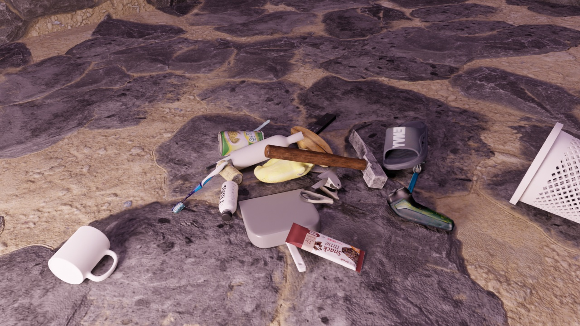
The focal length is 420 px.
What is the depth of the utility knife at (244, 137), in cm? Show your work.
Opposite edges: (218, 134), (269, 122)
True span across the view ≈ 15.2 cm
Span in the image = √((269 - 218)² + (134 - 122)²) = 52 px
Depth = focal length · true span / span in the image = 420 · 15.2 / 52 = 122.8 cm
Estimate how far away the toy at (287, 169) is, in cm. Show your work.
Opposite edges: (254, 170), (311, 170)
True span across the view ≈ 14.6 cm
Span in the image = 311 - 254 = 57 px
Depth = focal length · true span / span in the image = 420 · 14.6 / 57 = 107.6 cm
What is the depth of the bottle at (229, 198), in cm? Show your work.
Opposite edges: (230, 181), (226, 221)
True span across the view ≈ 9.5 cm
Span in the image = √((230 - 226)² + (221 - 181)²) = 40 px
Depth = focal length · true span / span in the image = 420 · 9.5 / 40 = 99.8 cm
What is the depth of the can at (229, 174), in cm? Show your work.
Opposite edges: (224, 167), (241, 182)
True span across the view ≈ 5.8 cm
Span in the image = √((241 - 224)² + (182 - 167)²) = 23 px
Depth = focal length · true span / span in the image = 420 · 5.8 / 23 = 105.9 cm
